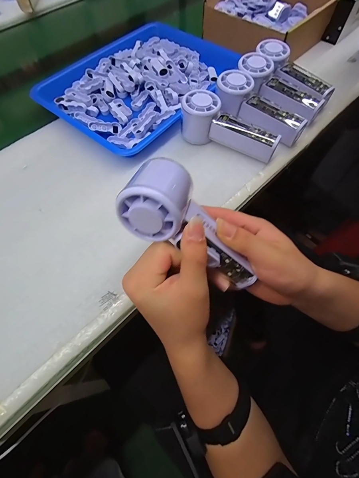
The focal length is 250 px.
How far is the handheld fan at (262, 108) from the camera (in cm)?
38.9
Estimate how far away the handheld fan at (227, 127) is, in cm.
36.9
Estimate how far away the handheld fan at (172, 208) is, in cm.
23.3
